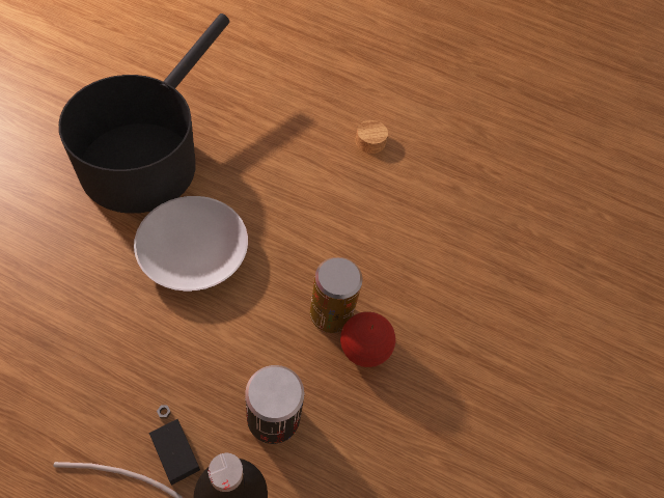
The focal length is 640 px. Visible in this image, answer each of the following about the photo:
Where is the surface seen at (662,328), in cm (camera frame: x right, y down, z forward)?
(53.0, 12.7, 103.1)

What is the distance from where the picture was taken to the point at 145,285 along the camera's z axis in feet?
3.23

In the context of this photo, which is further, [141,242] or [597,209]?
[597,209]

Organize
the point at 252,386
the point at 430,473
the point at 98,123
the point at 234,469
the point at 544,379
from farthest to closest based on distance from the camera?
the point at 98,123 → the point at 544,379 → the point at 430,473 → the point at 252,386 → the point at 234,469

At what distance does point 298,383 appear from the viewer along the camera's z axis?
813 mm

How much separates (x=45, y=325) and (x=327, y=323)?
0.41 metres

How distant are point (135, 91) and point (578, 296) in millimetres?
809

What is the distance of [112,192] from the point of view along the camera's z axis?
1.00 m

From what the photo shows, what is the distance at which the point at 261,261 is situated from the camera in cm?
102.5

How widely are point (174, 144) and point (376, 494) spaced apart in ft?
2.19

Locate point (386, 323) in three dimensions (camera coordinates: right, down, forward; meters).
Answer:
(0.078, 0.106, 0.916)

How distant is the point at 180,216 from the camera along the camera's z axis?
1040mm

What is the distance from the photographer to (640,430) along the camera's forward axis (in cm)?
93.8

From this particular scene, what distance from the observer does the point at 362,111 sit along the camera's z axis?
1215mm

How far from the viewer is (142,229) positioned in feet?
3.29

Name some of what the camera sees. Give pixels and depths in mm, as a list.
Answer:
- cylinder (371, 136): 1149 mm
- box (174, 451): 840 mm
- bowl (191, 243): 1027 mm
- pot (134, 135): 1129 mm

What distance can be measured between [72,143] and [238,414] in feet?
1.70

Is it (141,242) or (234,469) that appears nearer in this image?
(234,469)
